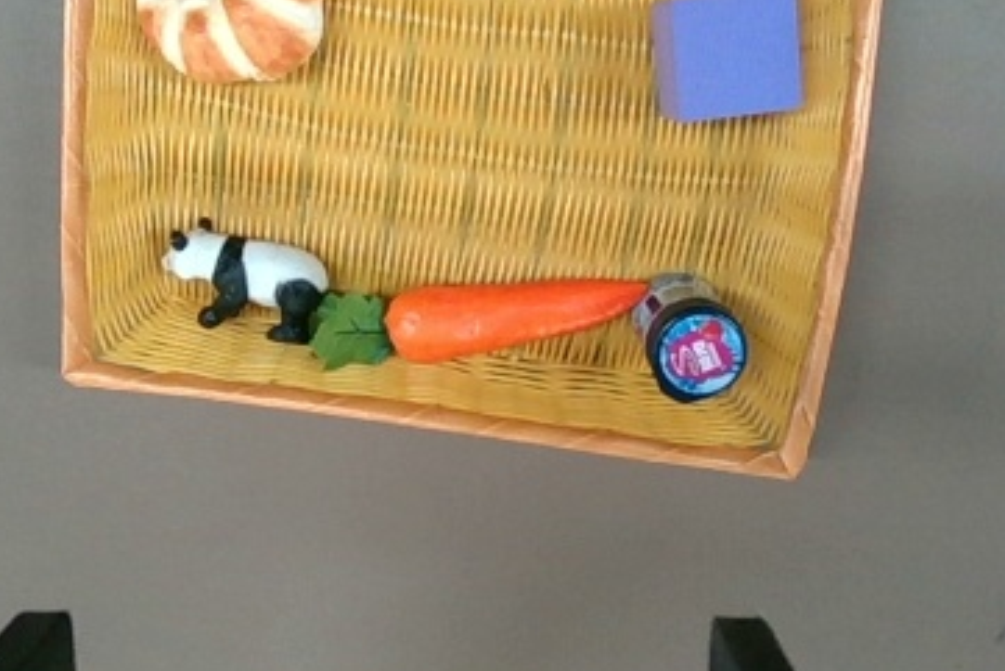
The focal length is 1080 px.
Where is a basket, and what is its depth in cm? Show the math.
Location: (471, 135)
Opposite edges: (65, 96), (857, 201)
Apparent size = sqrt((857 - 65)**2 + (201 - 96)**2) = 799 px
Actual size ~ 39.9 cm
Distance = focal length * actual size / apparent size = 1080 * 39.9 / 799 = 53.9 cm
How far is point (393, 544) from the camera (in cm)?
64.8
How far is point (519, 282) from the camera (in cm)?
60.7
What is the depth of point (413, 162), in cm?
60.0
